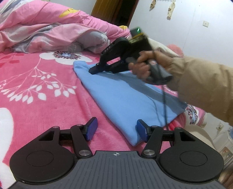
- Say the depth of the bed at pixel (43, 90). Measure in centimeters. Number only.
= 17.8
- What is the distance between the camera and the spot at pixel (37, 45)? Measure in centimeters. Number only.
= 36.5
- Give me the depth of the spot at pixel (200, 68). Measure in centimeters. Number only.
= 20.3
- Tell me the distance from the camera to the spot at pixel (184, 24). Measure in centimeters. Number only.
= 112.9
- Estimate the distance between the camera and the spot at pixel (96, 93). Measure in centimeters. Number only.
= 21.4
- What distance separates the spot at pixel (71, 78) from the camera? Measure in centimeters. Number only.
= 25.9
- distance camera the spot at pixel (149, 19)
Measure in centimeters. Number only.
= 159.8
